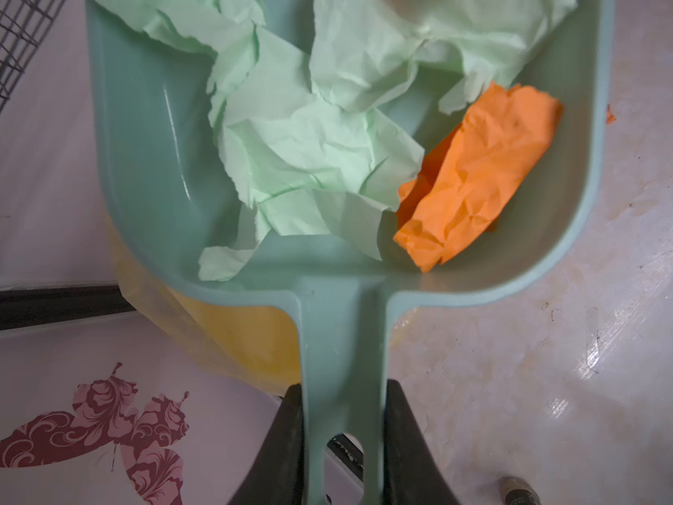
- Need to know the nearer one: the point at 201,44 or the point at 17,219. Return JSON.
- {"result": "point at 201,44"}
- what is the distance from camera to the point at 585,362 minus the distance to the point at 427,242
(Unit: millimeters) Roughly is fine. Return JSON.
- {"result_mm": 239}
- Could you estimate how far the point at 298,17 is from the camera? (Unit: millimeters) Roughly is fine. Return JSON.
- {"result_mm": 104}
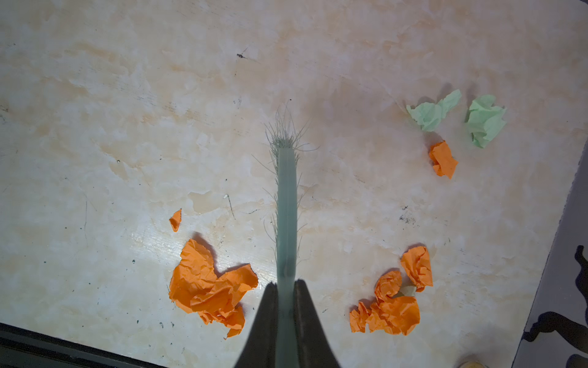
- Could you estimate how far the point at 46,123 is from the camera? (Unit: millimeters) Roughly is fine. Return JSON.
- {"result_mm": 259}
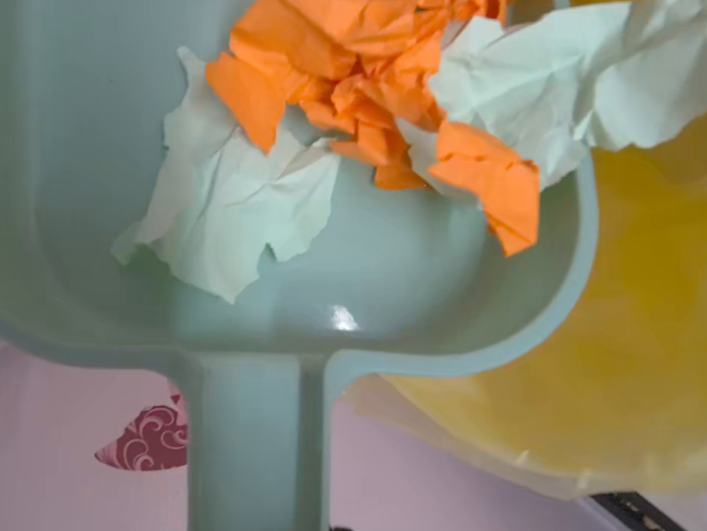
- Could you estimate how far the point at 125,75 is from the camera? (Unit: millimeters) Roughly is fine. Return JSON.
- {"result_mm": 134}
